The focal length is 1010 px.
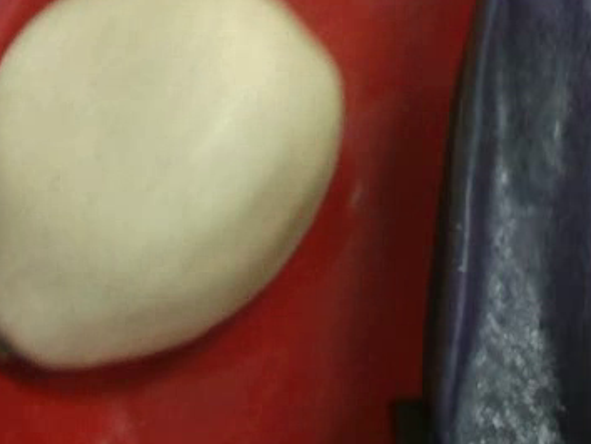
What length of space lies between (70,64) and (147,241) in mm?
39

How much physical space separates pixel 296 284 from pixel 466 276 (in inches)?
3.44

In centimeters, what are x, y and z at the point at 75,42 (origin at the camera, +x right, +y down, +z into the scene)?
(-4.4, -3.6, 20.8)

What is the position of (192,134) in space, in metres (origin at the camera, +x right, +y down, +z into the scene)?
(-0.020, -0.017, 0.199)

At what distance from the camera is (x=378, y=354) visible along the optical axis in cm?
24.3

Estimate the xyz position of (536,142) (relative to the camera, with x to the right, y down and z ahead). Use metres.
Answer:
(0.041, -0.014, 0.172)

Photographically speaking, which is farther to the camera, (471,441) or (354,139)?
(354,139)

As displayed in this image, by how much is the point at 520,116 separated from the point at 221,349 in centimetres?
10.6

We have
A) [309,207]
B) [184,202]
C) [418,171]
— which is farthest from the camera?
[418,171]

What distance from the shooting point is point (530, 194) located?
0.557 ft

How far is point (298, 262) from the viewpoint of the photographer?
250 mm

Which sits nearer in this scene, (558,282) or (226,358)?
(558,282)

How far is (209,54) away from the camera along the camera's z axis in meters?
0.202

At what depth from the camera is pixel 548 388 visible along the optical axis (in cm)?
16.3

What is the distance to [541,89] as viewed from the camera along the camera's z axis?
0.174m

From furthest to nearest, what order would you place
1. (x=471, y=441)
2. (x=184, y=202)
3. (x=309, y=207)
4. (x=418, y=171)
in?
(x=418, y=171) → (x=309, y=207) → (x=184, y=202) → (x=471, y=441)

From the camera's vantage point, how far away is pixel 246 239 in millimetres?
209

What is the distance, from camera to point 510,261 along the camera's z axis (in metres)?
0.167

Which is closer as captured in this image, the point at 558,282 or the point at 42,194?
the point at 558,282

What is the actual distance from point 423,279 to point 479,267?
0.079 m

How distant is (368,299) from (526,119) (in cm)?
8.5

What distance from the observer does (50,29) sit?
213 millimetres

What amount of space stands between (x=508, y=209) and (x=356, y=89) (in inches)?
3.78
